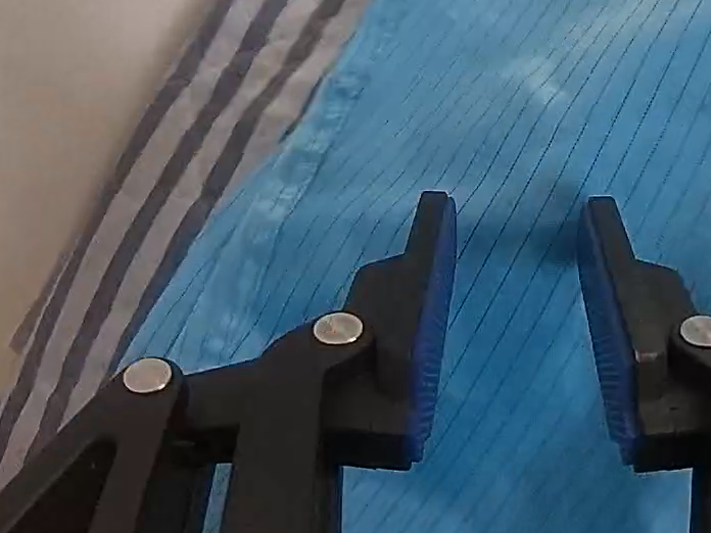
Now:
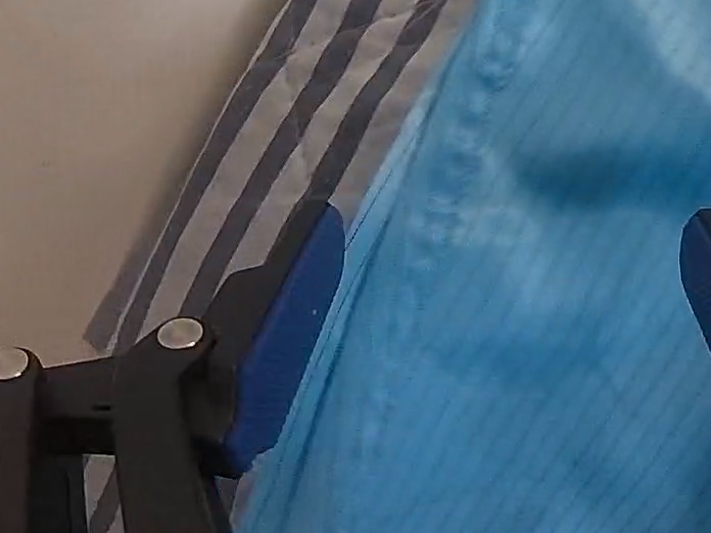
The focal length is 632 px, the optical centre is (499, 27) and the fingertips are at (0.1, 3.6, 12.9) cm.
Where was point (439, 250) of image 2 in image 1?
[280, 227]
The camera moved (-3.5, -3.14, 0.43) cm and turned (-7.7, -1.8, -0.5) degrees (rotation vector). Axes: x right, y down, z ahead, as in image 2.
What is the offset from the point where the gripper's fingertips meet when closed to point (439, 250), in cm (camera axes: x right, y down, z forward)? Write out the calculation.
Same point in image 1: (280, 227)
Lens distortion: noticeable, but triangulation still works here
With the camera's turn undone = (280, 227) rotated by (7.7, 1.8, 0.5) degrees = (307, 134)
Disparity in x = 307 - 439 = -132 px
Pixels from centre = 307 - 499 = -192 px
Depth = (focal length * move right - pixels from centre * move ahead) / disparity = (632 * (-3.5) - (-192) * 0.43) / (-132) = (-2212 - (-82.56)) / (-132) = -2129.44 / (-132) = 16.1 cm
Right of the camera ~ -1.6 cm
Down from the camera ~ 6.0 cm
From the fingertips = (right, down, depth) - fingertips = (-1.6, 6.0, 16.1) - (0.1, 3.6, 12.9) = (-1.7, 2.4, 3.2) cm
Between the fingers? no
